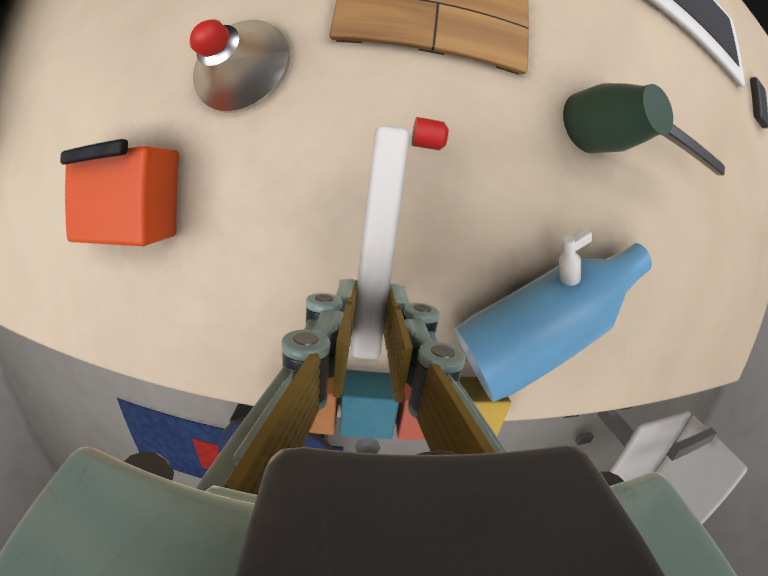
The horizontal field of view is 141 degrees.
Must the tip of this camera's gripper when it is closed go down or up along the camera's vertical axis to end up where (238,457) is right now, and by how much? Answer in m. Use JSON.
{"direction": "down", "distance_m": 0.025}

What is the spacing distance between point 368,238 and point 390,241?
0.014m

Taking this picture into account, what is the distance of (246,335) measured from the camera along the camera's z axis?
0.310 metres

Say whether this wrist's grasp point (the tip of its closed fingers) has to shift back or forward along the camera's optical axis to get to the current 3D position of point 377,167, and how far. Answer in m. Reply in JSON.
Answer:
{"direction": "back", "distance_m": 0.024}

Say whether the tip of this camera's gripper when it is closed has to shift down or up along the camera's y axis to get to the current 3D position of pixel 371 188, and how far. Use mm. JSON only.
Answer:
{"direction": "up", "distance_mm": 79}

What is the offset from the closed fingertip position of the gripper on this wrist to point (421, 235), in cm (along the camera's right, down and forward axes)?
(4.4, -6.7, 8.2)

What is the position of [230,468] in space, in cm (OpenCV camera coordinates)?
(-4.2, 5.0, 6.9)

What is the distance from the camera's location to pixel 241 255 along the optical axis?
284 mm

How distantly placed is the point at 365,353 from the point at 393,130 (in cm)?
15.0

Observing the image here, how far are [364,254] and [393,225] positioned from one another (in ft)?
0.085

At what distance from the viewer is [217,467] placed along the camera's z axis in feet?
0.223

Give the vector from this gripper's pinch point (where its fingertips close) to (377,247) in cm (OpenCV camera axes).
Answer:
(0.5, -4.3, -0.9)

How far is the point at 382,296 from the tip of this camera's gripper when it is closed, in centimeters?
1.5

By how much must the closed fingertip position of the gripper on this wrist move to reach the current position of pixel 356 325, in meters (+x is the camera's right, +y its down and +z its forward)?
(-0.010, 0.008, 0.007)

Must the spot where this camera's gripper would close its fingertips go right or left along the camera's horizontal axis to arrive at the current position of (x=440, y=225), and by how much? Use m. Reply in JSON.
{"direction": "right", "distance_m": 0.061}

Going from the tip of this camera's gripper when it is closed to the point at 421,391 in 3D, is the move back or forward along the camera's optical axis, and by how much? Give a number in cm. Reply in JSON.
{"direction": "back", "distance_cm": 7.3}

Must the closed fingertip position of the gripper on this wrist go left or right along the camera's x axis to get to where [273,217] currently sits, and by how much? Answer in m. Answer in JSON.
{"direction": "left", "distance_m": 0.094}

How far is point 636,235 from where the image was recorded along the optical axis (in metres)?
0.295

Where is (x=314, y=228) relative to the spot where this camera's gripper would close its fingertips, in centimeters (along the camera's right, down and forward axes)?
(-5.5, -7.3, 7.6)

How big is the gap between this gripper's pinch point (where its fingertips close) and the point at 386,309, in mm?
14
